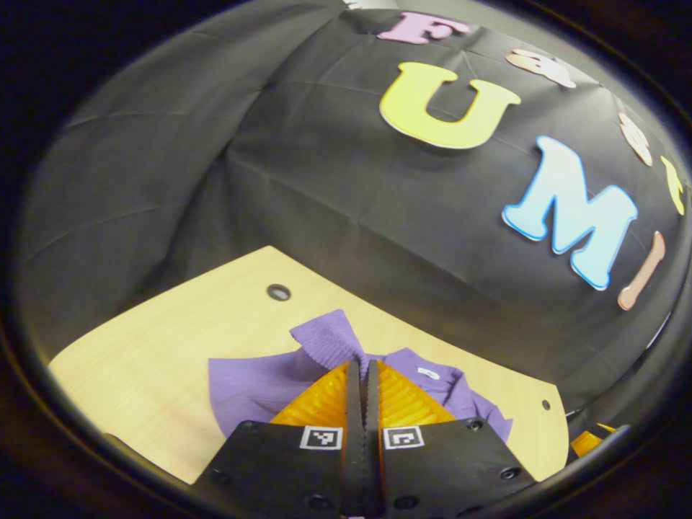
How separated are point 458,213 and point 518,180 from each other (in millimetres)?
186

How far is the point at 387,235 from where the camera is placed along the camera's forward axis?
567 millimetres

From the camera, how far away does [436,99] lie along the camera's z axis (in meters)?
0.457

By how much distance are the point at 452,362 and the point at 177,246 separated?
112.2 centimetres

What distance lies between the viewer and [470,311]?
20.45 inches

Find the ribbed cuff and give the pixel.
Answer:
[326,335]

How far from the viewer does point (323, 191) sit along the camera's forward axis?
24.27 inches

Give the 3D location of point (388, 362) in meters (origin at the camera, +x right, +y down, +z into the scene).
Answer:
(0.079, 0.226, 0.397)

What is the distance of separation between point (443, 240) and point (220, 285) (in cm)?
52.3

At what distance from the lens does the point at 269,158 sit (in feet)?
2.194

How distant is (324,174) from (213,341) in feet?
1.763

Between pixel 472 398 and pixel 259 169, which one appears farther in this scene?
pixel 259 169

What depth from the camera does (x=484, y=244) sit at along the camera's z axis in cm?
46.9

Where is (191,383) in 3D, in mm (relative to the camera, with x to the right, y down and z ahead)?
(-232, 202, 233)

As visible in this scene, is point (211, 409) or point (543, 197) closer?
point (211, 409)

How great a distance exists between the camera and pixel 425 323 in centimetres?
58.1

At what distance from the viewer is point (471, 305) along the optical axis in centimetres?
51.4
